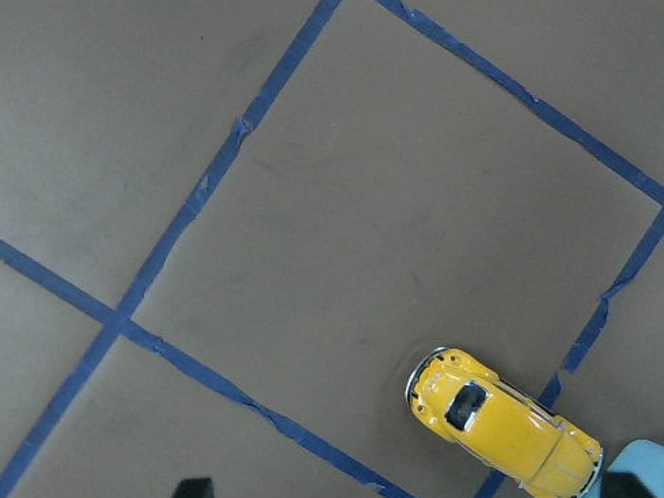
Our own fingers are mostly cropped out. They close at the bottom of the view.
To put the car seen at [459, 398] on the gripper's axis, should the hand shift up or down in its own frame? Down.
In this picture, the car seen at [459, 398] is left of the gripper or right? Right.
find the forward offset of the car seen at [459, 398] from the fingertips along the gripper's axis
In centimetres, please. 18.3 centimetres.
